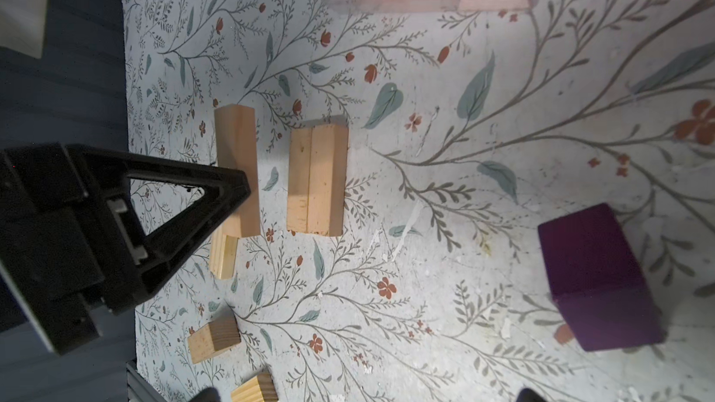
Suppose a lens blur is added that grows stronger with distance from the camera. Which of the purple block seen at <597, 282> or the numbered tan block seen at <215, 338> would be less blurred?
the purple block
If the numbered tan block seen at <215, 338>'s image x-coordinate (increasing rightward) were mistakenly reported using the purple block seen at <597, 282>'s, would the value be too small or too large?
too large
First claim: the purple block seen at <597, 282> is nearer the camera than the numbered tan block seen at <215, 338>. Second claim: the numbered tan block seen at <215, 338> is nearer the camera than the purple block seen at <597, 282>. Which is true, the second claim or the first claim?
the first claim
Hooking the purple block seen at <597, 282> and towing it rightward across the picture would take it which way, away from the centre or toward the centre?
away from the centre
